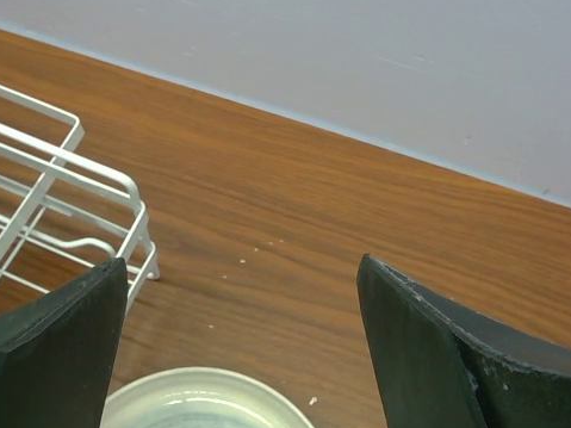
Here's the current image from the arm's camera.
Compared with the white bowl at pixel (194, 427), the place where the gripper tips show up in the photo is higher.
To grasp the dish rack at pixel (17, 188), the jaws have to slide left.
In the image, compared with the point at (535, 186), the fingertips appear lower.
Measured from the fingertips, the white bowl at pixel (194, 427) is 7.5 in away.
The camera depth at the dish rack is 12.5 in.
